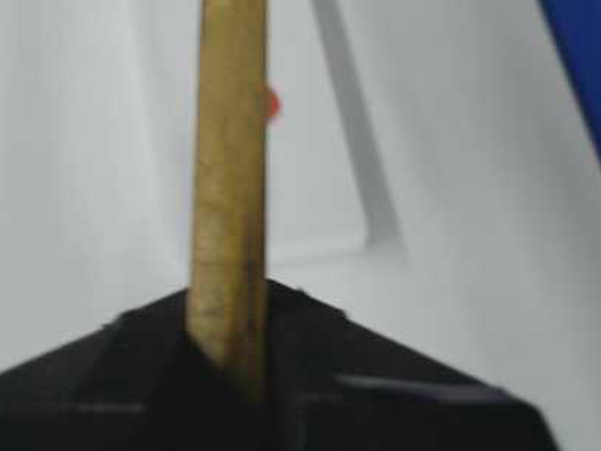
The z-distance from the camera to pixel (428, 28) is 35.0 centimeters.
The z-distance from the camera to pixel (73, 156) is 32.0 centimeters.
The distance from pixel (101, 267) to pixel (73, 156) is 4.2 centimeters.
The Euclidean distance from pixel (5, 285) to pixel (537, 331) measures 16.8 centimeters.
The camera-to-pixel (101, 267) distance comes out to 30.4 centimeters.
